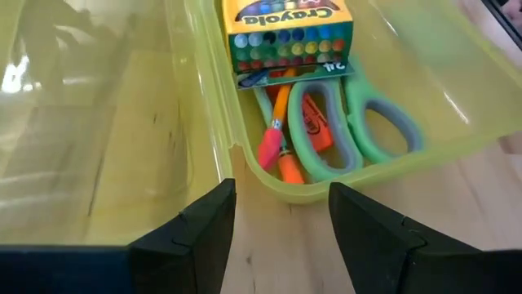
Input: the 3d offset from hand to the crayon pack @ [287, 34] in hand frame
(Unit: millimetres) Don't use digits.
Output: four millimetres to the right, sixty-five millimetres up and sixty-six millimetres forward
